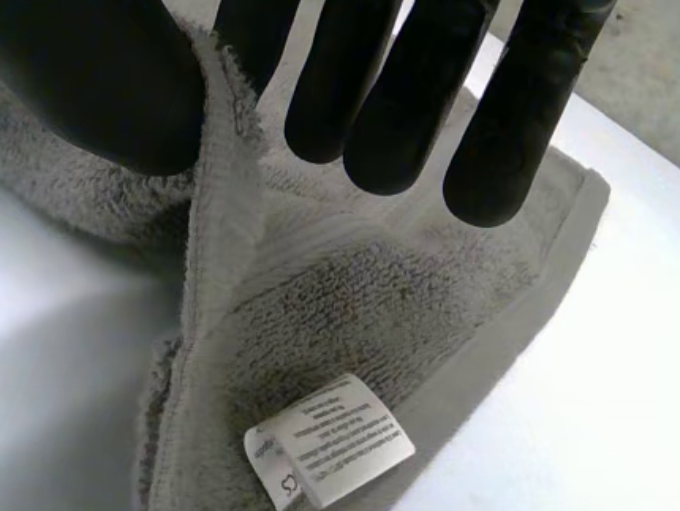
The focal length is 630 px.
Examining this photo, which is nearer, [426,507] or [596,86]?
[426,507]

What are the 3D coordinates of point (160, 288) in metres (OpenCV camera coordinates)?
(-0.054, 0.010, 0.186)

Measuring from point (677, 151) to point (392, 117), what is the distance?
56.7 centimetres

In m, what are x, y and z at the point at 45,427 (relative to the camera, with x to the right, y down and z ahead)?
(-0.068, 0.040, 0.142)

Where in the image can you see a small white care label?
(329,442)

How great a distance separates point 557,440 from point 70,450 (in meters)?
0.163

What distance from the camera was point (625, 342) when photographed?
0.298 meters

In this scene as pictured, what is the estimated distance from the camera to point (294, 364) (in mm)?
178

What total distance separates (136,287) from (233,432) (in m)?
0.055

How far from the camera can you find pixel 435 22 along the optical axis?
0.122 meters

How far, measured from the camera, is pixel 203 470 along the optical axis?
146 mm

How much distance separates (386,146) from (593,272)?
9.55 inches

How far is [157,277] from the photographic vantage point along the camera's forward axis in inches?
7.40

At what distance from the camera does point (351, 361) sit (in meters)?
0.189

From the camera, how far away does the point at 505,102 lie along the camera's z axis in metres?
0.118

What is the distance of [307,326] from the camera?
0.189 metres

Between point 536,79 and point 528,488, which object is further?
point 528,488

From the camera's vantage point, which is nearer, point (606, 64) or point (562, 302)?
point (562, 302)
